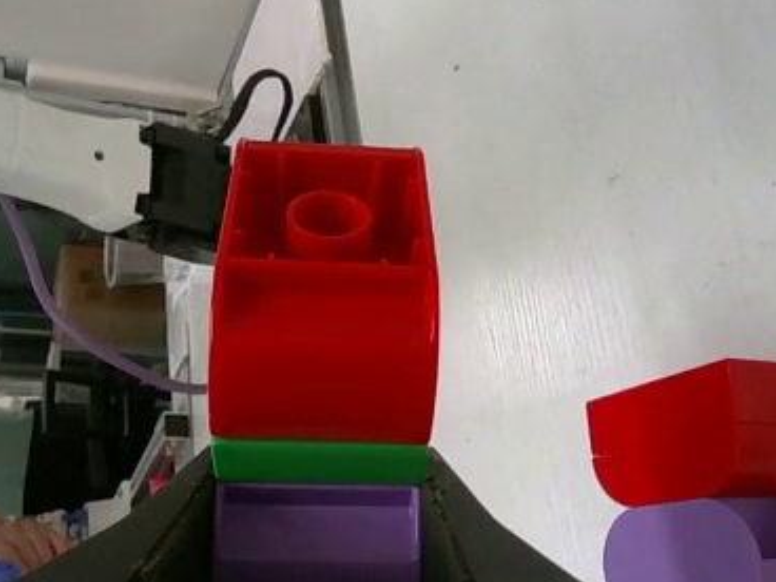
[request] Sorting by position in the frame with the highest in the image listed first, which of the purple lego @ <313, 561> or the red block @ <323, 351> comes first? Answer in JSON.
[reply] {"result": "the red block"}
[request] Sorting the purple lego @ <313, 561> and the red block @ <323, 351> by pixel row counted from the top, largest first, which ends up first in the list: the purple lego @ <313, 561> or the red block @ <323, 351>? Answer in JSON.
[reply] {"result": "the purple lego"}
